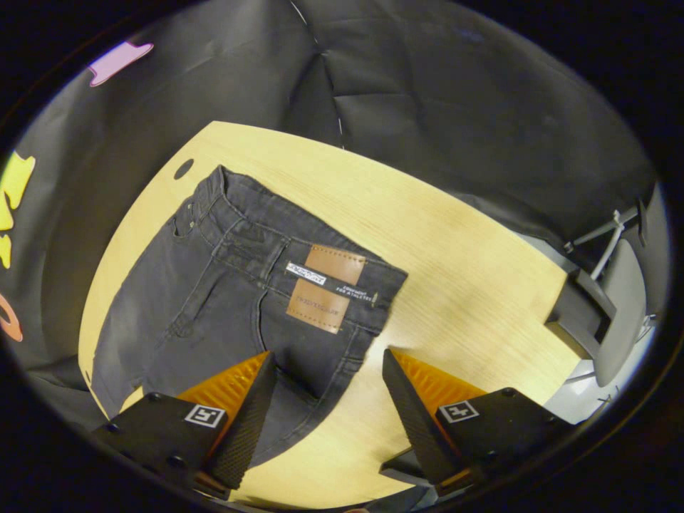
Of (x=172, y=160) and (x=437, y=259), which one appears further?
(x=172, y=160)

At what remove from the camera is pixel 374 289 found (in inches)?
6.20

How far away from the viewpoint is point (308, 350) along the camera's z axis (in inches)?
6.02

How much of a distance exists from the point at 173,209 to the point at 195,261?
0.499 feet

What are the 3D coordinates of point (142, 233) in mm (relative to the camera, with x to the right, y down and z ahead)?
(-359, -52, 295)

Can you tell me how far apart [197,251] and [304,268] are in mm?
135

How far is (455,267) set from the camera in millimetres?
150

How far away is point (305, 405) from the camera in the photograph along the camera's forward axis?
135mm

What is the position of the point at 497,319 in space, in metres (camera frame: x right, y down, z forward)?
(0.112, 0.049, 0.129)

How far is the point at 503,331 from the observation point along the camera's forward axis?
12.4 centimetres

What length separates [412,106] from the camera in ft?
1.71

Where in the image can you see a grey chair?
[610, 313]

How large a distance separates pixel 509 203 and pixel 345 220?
31.33 inches

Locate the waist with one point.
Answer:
(268, 242)

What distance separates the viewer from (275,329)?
164mm

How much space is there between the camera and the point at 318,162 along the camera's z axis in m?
0.22

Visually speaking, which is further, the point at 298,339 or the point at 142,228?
the point at 142,228

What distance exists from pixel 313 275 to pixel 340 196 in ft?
0.27

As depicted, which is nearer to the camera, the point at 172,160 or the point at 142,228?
the point at 142,228
